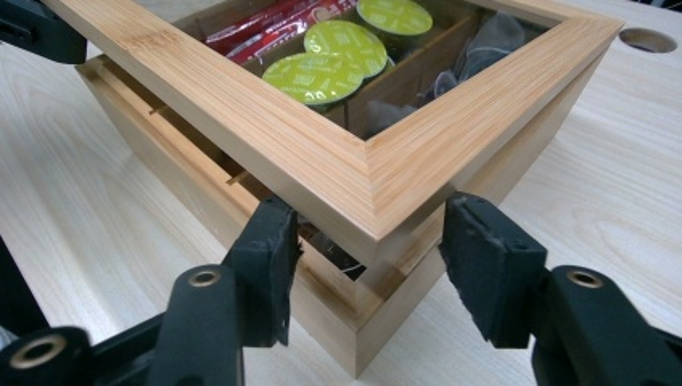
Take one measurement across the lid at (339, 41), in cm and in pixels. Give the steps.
Physical span ≈ 5.1 cm
Endpoints: (311, 29), (385, 60)
Apparent span = sqrt((385 - 311)^2 + (60 - 29)^2) = 80 px
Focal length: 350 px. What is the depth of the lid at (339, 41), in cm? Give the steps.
Distance = focal length * physical span / apparent span = 350 * 5.1 / 80 = 22.3 cm
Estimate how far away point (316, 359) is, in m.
0.173
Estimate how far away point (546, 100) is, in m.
0.140
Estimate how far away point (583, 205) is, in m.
0.226
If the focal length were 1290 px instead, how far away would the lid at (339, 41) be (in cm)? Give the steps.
Distance = focal length * physical span / apparent span = 1290 * 5.1 / 80 = 82.2 cm
